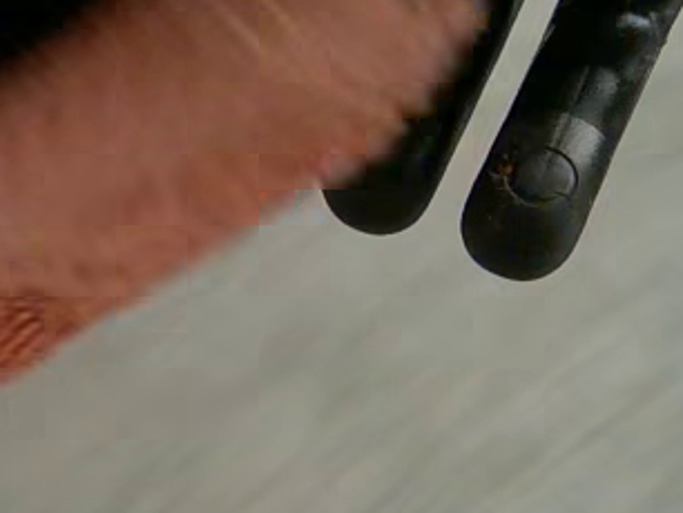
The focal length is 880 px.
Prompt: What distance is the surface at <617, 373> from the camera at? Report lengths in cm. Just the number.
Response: 65.7

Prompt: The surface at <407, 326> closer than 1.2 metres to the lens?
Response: yes

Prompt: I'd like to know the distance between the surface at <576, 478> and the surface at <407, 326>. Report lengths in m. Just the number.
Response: 0.162

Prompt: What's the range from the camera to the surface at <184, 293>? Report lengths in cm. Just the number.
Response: 56.1

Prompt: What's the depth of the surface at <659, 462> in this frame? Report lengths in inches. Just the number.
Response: 25.9

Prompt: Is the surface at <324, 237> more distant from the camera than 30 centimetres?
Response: yes

